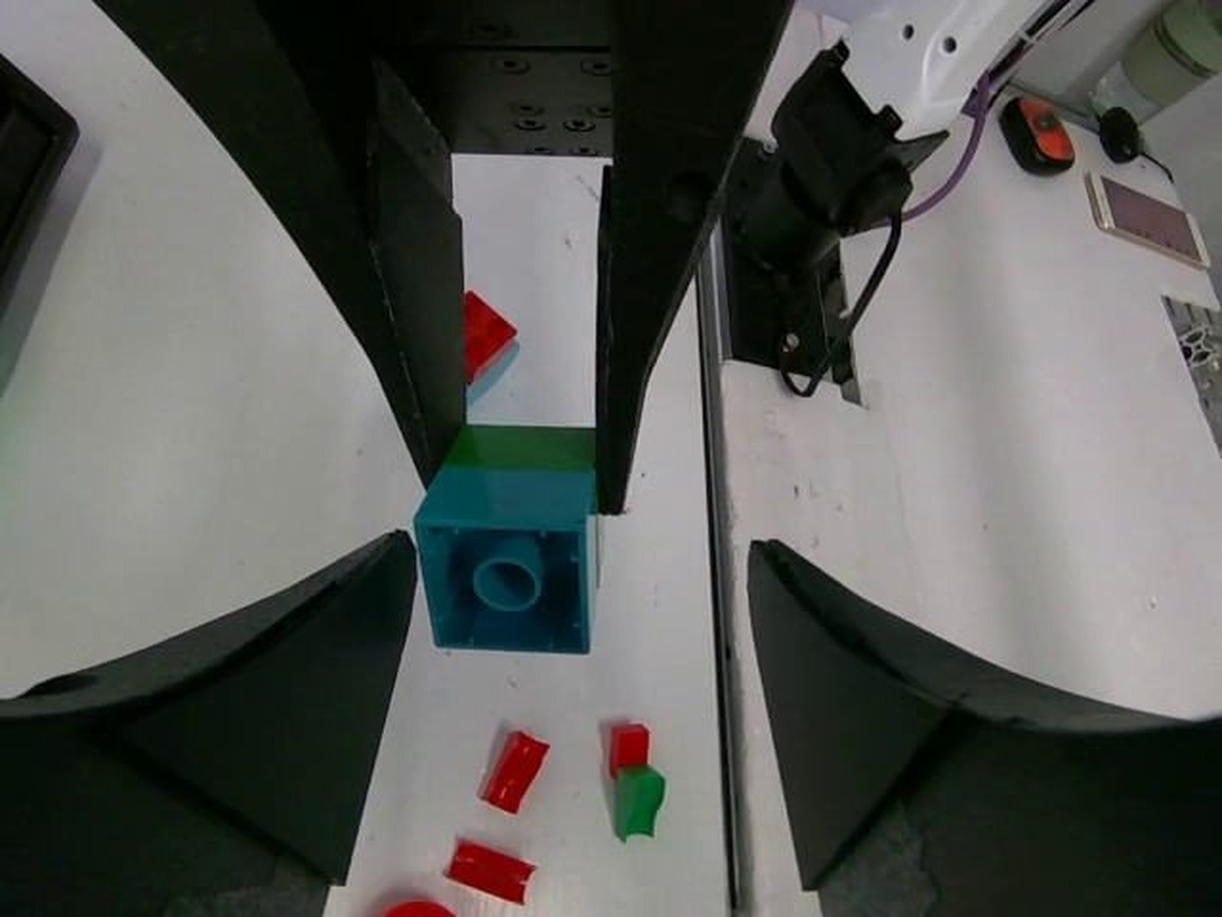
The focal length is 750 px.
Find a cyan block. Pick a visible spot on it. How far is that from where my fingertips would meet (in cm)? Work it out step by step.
Where the fingertips would meet: pixel (578, 552), depth ≈ 14.9 cm
Cyan block: pixel (506, 535), depth ≈ 14.0 cm
Forward = object depth - fingertip depth = 14.0 - 14.9 = -0.9 cm
Right of the fingertips ≈ -1.3 cm
Down from the fingertips ≈ -0.4 cm
Total distance = √(forward² + right² + down²) = √((-0.9)² + (-1.3)² + (-0.4)²) = 1.6 cm
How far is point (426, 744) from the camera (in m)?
0.33
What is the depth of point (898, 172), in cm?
41.4
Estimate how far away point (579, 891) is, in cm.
33.3
